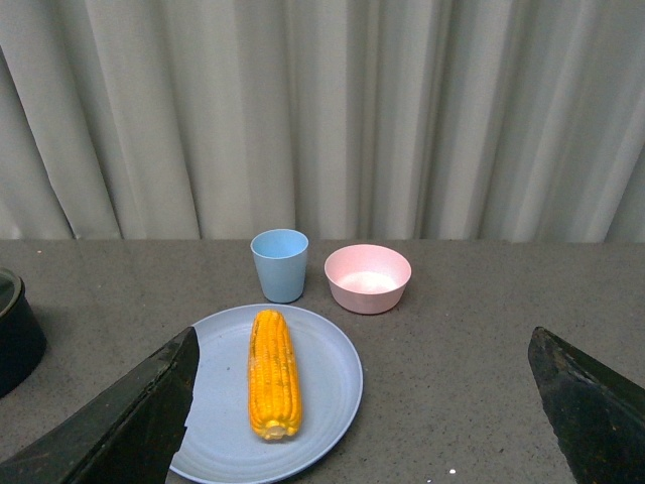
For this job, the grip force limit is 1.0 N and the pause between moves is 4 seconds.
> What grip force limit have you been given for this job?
The grip force limit is 1.0 N.
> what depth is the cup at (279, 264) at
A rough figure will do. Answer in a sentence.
The camera is 518 millimetres from the cup at (279, 264).
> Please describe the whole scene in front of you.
A brownish-grey table stands in front of a pleated grey curtain. On it, a yellow ear of corn lies on a pale plate, with a light blue cup and a pink bowl behind it, and a dark round container is partly visible at the left edge. Your two dark gripper fingers reach in from the lower left and lower right.
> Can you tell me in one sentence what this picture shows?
It shows a tabletop in front of a grey curtain, with an ear of corn on a pale plate, a blue cup, a pink bowl and a dark container at the left edge.
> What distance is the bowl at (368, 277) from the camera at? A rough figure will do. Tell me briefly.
Roughly 603 millimetres from the viewpoint.
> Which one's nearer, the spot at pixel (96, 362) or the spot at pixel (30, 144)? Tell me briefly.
The spot at pixel (96, 362), by the look of it.
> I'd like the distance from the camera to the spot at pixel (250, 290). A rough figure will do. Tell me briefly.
Looks like 587 millimetres.
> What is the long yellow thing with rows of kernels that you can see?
It is an ear of corn.
